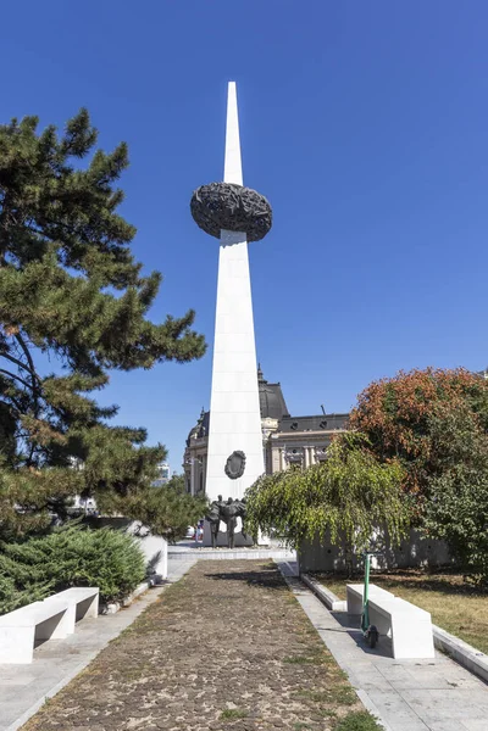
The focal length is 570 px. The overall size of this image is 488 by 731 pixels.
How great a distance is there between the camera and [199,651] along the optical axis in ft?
25.5

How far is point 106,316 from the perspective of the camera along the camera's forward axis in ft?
35.8

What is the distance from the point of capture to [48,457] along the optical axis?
12211 millimetres

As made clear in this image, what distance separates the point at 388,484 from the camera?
13.6m

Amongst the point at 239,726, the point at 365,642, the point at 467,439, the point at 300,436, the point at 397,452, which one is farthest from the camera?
the point at 300,436

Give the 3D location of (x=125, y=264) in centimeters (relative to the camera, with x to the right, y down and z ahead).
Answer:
(-291, -246, 1406)

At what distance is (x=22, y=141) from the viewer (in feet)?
39.8

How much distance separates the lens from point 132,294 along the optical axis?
37.5ft

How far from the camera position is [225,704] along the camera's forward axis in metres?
5.55

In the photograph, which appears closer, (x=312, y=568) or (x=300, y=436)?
(x=312, y=568)

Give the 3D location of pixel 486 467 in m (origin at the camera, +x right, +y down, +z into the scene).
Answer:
(5.81, 2.44, 13.79)

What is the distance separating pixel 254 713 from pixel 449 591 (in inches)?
342

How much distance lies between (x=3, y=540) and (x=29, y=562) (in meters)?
0.71

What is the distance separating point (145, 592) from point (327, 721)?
9.52 metres

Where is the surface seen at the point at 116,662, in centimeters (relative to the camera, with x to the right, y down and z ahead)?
(-163, 379, 734)

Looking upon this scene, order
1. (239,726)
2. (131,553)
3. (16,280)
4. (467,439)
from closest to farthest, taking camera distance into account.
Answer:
1. (239,726)
2. (16,280)
3. (131,553)
4. (467,439)

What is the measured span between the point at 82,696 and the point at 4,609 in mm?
4225

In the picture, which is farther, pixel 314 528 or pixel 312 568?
pixel 312 568

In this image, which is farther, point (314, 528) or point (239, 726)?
point (314, 528)

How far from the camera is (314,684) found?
6207 millimetres

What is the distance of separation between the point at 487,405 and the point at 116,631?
13.9m

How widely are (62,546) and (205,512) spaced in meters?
4.35

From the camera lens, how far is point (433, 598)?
37.7 feet
